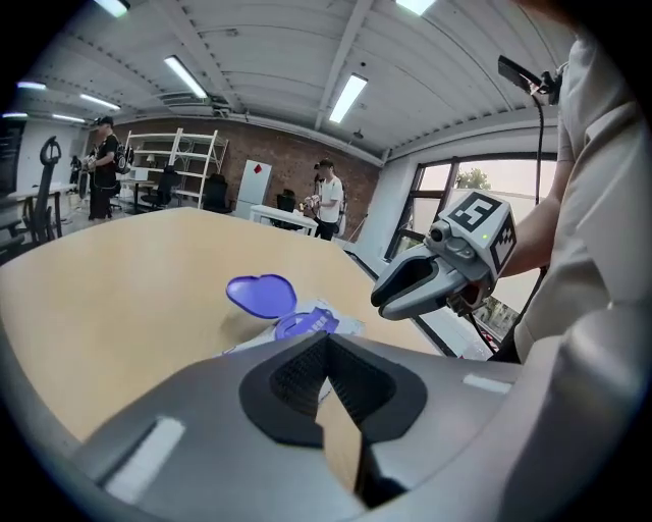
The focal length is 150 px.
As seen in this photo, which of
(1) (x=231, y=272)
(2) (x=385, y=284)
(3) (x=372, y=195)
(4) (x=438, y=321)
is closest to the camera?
(2) (x=385, y=284)

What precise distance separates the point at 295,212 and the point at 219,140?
3.001 meters

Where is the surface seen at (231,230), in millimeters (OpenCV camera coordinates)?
(-417, -121, 620)

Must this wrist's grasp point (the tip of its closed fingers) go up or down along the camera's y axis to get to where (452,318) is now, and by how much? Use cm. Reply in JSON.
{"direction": "down", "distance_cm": 63.6}

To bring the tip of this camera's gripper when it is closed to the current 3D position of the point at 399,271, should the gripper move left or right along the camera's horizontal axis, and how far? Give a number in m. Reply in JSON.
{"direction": "right", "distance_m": 0.090}

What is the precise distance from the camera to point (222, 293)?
0.869 feet

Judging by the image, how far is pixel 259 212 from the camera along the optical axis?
1678mm

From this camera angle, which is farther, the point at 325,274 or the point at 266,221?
the point at 266,221

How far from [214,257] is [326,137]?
3.868 metres

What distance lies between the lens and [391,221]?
318.8 cm

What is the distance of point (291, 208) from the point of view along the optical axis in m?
3.076

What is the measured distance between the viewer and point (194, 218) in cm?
60.6

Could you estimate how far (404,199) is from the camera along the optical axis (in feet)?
10.024

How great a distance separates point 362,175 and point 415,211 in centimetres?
178.2

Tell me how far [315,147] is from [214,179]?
2550 mm

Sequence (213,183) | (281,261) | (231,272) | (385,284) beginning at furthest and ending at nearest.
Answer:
(213,183), (281,261), (231,272), (385,284)

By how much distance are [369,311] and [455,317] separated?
1745 millimetres

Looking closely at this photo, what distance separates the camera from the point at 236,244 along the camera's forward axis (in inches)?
19.99

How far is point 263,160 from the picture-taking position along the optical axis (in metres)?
3.317

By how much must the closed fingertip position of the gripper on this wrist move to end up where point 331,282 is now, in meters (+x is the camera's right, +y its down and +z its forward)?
(0.012, 0.024, 0.359)

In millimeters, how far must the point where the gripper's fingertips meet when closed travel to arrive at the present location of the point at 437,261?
139

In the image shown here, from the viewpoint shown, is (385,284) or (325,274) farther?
(325,274)

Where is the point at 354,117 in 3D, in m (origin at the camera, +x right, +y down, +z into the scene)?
(0.588, -2.852, 2.448)

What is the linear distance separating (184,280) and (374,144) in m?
4.507

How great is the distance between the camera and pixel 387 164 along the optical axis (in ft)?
11.748

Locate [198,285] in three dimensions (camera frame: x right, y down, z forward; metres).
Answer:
(-0.253, 0.056, 0.253)
